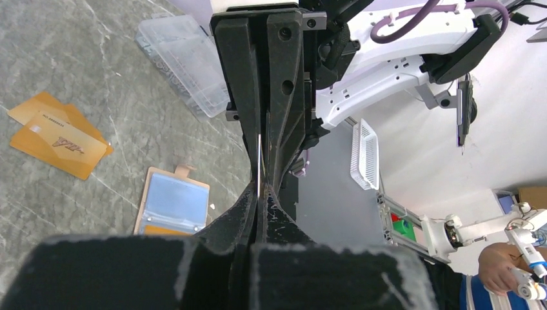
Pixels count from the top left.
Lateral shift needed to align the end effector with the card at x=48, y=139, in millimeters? Left 274 mm.
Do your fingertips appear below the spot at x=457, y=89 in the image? Yes.
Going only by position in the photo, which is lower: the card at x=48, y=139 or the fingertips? The fingertips.
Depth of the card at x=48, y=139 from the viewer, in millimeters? 342 mm.
